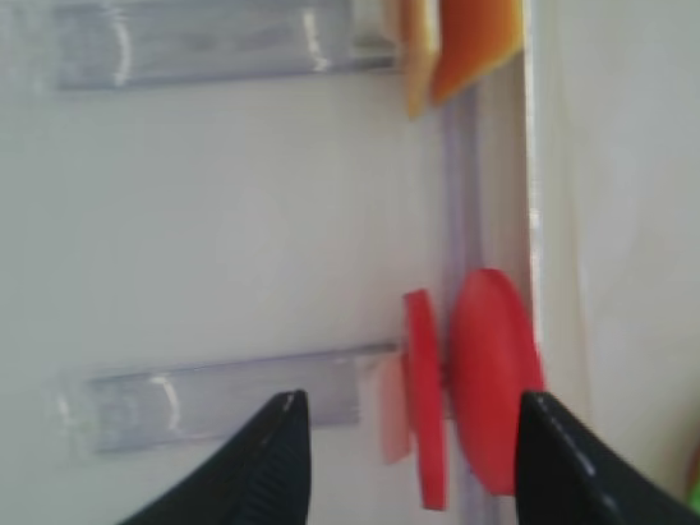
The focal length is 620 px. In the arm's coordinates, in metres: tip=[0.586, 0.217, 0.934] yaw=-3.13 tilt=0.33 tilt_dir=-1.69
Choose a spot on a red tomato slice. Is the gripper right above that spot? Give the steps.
Red tomato slice: pixel (494, 364)
Where the gripper would land: (399, 345)
Error right in the picture ≈ 0.031 m
Error up in the picture ≈ -0.005 m
Picture right, in the arm's axes = (cos(yaw), sin(yaw)) = (cos(-3.13), sin(-3.13)) = (-1.000, -0.012)
Picture up, in the arm's axes = (-sin(yaw), cos(yaw)) = (0.012, -1.000)
Move = error right · picture right + error up · picture up = 0.031 · (-1.000, -0.012) + (-0.005) · (0.012, -1.000) = (-0.031, 0.005) m
New position = tip + move = (0.586, 0.217) + (-0.031, 0.005) = (0.555, 0.222) m
Length of the move = √((-0.031)² + 0.005²) = 0.031 m
Lined up (within 0.02 m)? 0.031 ≥ 0.02, so no
